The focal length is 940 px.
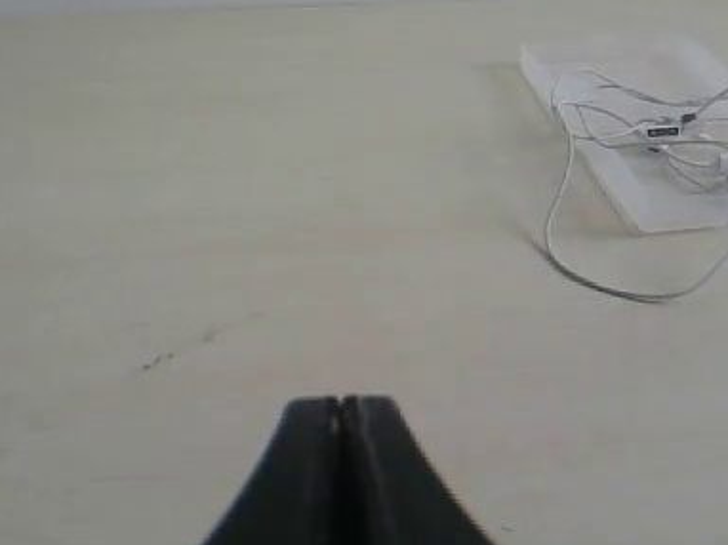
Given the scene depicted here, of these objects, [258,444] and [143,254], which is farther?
[143,254]

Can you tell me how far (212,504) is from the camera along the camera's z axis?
0.331 m

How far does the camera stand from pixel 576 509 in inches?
13.15

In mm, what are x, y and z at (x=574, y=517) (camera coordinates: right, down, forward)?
(72, 83, 331)

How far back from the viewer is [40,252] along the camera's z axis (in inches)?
17.22

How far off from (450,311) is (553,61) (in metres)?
0.258

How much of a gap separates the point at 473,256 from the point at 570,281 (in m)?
0.045

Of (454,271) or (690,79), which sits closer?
(454,271)

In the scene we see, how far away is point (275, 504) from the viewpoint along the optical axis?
0.090 metres

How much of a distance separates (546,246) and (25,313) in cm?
23.9

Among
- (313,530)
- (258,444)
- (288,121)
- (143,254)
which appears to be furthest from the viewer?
(288,121)

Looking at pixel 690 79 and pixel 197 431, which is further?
pixel 690 79

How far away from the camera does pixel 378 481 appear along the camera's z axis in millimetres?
94

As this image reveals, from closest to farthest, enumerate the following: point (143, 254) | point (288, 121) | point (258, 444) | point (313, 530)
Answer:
point (313, 530)
point (258, 444)
point (143, 254)
point (288, 121)

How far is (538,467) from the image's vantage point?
34.7 centimetres

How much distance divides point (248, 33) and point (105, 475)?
374 millimetres

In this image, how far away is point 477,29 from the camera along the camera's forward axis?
641 mm

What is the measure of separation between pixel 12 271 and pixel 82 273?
3.2 centimetres

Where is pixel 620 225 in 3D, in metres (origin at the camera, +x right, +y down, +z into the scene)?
(0.125, -0.023, 0.463)

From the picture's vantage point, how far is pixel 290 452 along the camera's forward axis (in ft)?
0.329

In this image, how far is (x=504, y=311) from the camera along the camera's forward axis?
1.354 feet

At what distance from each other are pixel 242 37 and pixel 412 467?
0.566m

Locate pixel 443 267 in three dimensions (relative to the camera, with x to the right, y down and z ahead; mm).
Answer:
(37, -2, 435)
